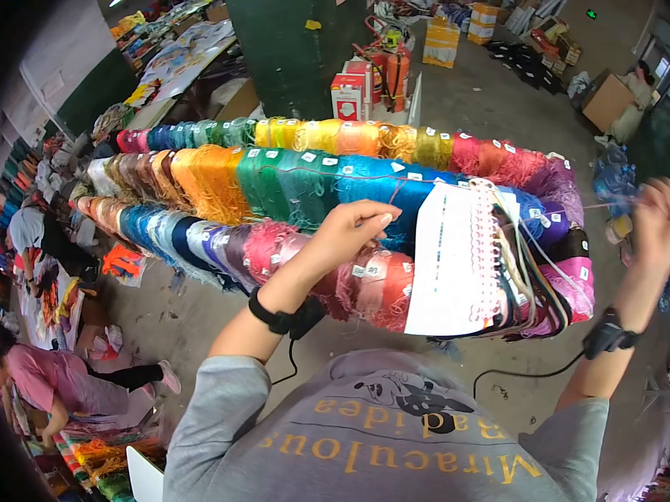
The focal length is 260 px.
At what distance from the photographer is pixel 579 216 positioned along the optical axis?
0.411 meters

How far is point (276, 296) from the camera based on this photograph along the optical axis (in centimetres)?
30.9

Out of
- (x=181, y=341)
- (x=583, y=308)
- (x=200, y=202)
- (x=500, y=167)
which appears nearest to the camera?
(x=583, y=308)

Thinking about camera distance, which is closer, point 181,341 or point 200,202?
point 200,202

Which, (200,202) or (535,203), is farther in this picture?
(200,202)

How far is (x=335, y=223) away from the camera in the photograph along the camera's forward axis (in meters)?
0.313

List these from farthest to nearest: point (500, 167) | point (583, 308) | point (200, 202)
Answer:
1. point (200, 202)
2. point (500, 167)
3. point (583, 308)

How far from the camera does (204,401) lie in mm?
238

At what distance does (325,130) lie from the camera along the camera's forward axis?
26.40 inches

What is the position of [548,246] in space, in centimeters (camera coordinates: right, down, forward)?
(52.8, -1.3, 48.1)

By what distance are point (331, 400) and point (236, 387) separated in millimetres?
120

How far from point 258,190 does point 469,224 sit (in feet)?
1.583

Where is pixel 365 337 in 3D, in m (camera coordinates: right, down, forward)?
(0.170, 0.494, 1.417)

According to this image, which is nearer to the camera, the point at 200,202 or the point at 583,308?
the point at 583,308

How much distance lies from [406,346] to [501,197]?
3.674 feet

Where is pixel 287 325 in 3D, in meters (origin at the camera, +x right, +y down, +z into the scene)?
(-0.067, 0.102, 0.341)

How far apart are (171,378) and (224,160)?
1.540 metres

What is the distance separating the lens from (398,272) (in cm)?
46.4

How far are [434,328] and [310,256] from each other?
28.0cm

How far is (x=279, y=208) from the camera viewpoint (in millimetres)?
655

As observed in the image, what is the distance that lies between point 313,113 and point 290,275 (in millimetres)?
1167

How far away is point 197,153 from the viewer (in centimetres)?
58.9

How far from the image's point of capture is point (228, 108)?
162.8 centimetres
